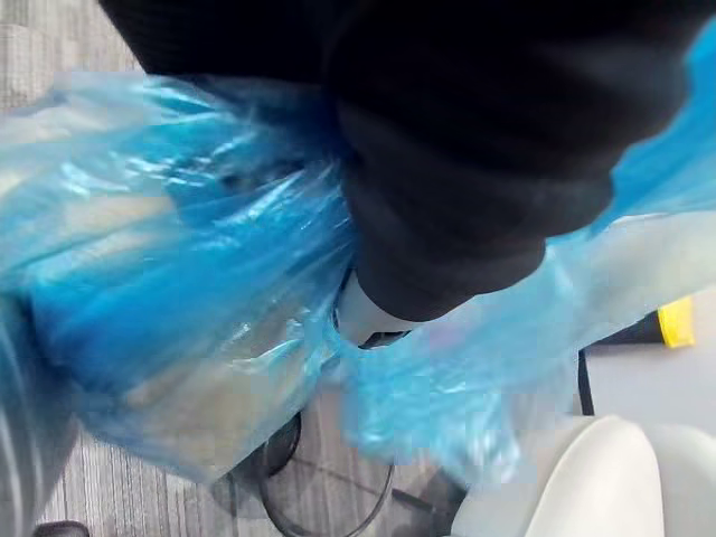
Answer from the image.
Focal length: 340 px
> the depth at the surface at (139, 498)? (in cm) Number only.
51.8
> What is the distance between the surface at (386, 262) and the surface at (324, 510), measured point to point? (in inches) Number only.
31.7
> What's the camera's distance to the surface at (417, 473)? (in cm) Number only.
89.0
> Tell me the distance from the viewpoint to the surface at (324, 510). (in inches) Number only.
28.0
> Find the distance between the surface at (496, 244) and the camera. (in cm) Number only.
6.1
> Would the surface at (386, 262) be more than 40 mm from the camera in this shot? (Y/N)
Y
